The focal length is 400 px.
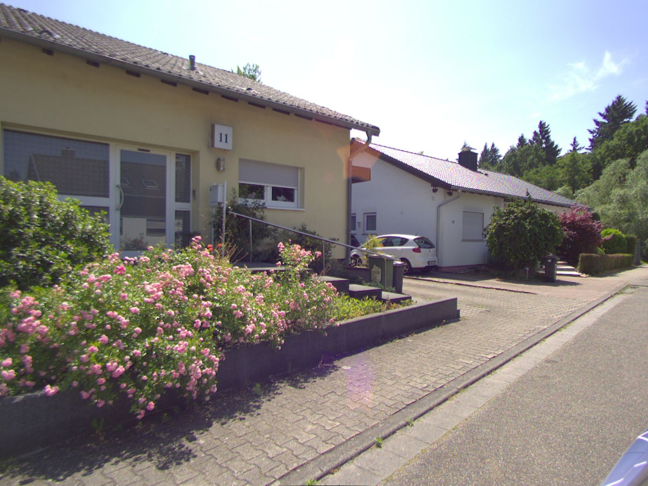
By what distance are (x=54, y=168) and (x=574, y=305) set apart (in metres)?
10.7

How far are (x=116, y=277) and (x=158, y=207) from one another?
4.29 metres

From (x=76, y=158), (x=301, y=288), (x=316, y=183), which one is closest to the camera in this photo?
(x=301, y=288)

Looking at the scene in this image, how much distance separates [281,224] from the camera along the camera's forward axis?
29.5ft

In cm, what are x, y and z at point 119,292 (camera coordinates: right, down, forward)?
(-167, 39, 331)

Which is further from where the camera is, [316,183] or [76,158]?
[316,183]

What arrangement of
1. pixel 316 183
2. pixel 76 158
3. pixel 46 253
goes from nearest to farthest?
pixel 46 253, pixel 76 158, pixel 316 183

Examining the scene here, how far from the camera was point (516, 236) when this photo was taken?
1522 centimetres

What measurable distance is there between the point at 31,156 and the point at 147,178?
69.7 inches

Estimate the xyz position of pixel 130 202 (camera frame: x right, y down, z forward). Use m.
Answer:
(-3.51, -0.71, 7.33)

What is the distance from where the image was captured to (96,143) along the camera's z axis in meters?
7.04

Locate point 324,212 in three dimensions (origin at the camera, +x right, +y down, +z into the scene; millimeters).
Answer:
(21, -707, 9804)

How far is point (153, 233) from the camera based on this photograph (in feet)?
25.2

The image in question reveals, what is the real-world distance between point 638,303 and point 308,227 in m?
8.31

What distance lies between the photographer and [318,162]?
9.63 m

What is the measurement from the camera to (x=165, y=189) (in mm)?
7678

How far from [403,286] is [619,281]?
8591mm

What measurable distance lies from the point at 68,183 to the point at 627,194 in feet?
189

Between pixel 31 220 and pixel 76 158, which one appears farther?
pixel 76 158

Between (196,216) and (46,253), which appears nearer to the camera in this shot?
(46,253)

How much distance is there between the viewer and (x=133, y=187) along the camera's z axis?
7365 mm

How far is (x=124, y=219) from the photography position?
23.8 ft

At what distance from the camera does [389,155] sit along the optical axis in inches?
742
